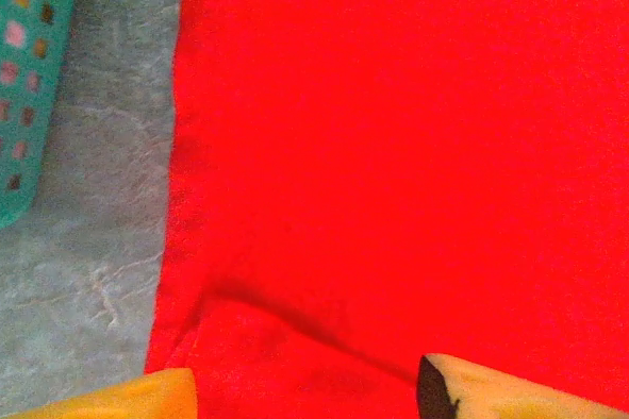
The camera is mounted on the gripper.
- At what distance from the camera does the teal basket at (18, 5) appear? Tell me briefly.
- The teal basket sits about 11.3 cm away.
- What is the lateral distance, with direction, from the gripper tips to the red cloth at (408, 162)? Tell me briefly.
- That's 3.4 cm to the right.
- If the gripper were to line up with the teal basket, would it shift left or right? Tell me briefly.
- left
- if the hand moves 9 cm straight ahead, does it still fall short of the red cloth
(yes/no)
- No.
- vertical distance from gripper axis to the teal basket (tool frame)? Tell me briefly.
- Should be 7.6 cm up.
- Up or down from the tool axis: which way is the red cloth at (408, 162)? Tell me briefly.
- Move up.
